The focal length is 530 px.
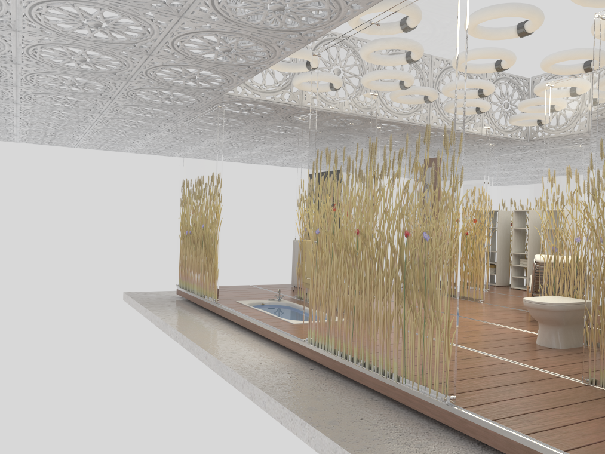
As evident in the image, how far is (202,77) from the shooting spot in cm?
636

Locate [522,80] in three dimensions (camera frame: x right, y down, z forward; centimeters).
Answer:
(419, -277, 1007)

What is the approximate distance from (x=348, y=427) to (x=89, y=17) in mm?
3967

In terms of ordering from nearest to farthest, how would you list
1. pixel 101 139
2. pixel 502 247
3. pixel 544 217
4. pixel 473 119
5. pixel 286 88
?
pixel 544 217
pixel 286 88
pixel 473 119
pixel 502 247
pixel 101 139

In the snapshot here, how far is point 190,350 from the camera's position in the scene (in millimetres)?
5443

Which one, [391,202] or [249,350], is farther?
[249,350]

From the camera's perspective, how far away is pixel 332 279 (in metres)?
4.33

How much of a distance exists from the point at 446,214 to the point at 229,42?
302 centimetres

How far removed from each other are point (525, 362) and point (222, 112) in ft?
15.6

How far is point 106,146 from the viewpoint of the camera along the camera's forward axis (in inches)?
498

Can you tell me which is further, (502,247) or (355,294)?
(502,247)

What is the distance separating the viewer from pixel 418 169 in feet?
11.3

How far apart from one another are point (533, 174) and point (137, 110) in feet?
23.6

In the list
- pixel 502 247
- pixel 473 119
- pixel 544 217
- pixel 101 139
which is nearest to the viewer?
pixel 544 217

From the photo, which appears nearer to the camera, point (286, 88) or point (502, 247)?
point (286, 88)

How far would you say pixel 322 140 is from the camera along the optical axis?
14.9ft

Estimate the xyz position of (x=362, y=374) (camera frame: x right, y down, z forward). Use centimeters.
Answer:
(45, 110, 396)

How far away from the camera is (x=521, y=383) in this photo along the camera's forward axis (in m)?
3.71

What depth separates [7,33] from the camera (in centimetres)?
507

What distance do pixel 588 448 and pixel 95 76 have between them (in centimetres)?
624

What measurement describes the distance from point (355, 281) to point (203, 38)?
109 inches

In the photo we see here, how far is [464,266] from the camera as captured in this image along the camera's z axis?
8.09 metres

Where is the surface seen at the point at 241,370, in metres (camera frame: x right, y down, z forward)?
(-0.51, 1.19, 4.40)
